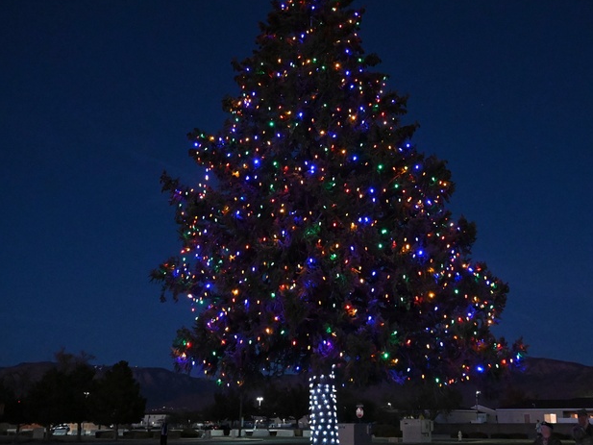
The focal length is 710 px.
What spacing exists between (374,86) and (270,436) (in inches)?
2033

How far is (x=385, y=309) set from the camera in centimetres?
1789

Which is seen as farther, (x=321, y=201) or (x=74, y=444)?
(x=74, y=444)

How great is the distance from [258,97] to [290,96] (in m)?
1.14

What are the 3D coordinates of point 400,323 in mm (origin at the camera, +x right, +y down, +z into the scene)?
(2625, 2546, 17767)

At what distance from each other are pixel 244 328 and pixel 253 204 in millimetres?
3113

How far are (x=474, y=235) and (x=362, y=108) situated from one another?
4695 mm

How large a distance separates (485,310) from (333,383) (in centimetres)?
434

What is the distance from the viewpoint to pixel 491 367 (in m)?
17.4

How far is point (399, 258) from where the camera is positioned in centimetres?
1686

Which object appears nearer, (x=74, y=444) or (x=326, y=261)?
(x=326, y=261)

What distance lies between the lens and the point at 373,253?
16.8 metres

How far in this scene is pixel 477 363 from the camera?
17319 mm

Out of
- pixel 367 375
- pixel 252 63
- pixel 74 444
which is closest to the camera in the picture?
pixel 367 375

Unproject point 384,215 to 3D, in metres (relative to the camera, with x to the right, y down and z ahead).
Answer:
(2.29, -0.18, 18.11)

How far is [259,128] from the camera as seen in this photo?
1853 cm

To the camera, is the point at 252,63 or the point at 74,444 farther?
the point at 74,444

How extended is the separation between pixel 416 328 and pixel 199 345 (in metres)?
5.43

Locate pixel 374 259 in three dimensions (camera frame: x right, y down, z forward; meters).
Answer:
(1.90, 0.91, 17.11)

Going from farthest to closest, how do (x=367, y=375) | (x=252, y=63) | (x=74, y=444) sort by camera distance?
1. (x=74, y=444)
2. (x=252, y=63)
3. (x=367, y=375)

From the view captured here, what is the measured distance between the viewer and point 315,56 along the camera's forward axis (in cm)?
1820

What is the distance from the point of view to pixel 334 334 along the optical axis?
1612 centimetres

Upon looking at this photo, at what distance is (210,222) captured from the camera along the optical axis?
729 inches
